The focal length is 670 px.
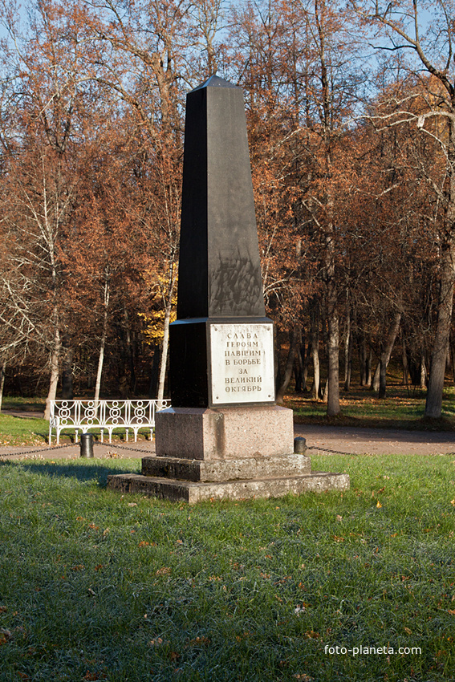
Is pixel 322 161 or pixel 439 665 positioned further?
pixel 322 161

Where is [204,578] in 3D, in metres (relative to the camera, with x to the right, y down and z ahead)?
(-0.13, 1.33, 3.77)

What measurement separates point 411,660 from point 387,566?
104cm

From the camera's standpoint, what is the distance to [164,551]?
420cm

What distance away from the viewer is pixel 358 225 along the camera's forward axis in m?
22.0

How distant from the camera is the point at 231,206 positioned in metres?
6.48

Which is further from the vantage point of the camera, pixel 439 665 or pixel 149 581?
pixel 149 581

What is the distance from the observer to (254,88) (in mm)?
22516

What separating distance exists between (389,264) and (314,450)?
9374 mm

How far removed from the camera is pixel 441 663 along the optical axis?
9.46 ft

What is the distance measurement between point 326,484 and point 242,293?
1.95 metres

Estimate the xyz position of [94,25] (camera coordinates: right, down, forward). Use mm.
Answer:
(-4671, -11074, 23500)

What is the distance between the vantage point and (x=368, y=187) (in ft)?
67.7

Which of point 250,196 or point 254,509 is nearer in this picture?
point 254,509

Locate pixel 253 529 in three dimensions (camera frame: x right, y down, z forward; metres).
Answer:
(0.18, 1.30, 4.64)

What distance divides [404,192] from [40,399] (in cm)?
2273

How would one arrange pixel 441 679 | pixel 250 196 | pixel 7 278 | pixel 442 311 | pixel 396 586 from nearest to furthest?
pixel 441 679
pixel 396 586
pixel 250 196
pixel 442 311
pixel 7 278

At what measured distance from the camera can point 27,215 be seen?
1016 inches

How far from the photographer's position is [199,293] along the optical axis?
6.39 m

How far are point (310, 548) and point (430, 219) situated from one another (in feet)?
54.2

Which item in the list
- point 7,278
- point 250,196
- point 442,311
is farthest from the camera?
point 7,278

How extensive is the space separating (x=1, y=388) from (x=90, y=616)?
24.8 m

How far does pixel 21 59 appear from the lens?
25.4 meters
